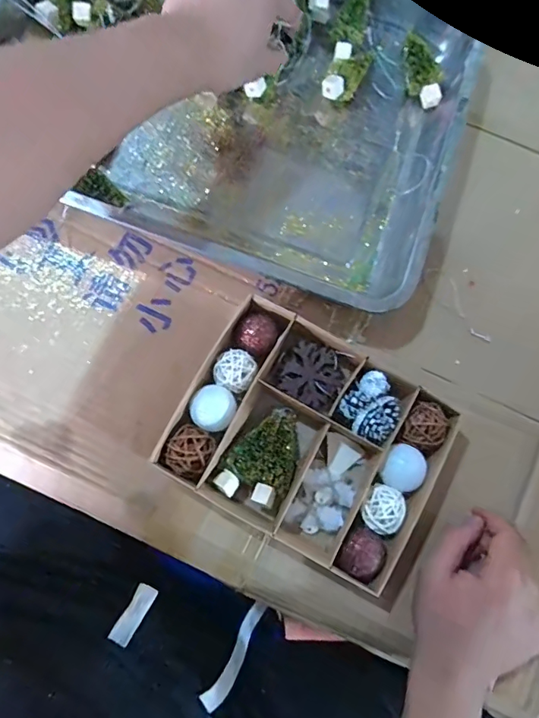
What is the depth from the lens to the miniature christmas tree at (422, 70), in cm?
49.0
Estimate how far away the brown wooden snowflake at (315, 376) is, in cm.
42.4
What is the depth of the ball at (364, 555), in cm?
40.1
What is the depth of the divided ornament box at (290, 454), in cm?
41.2
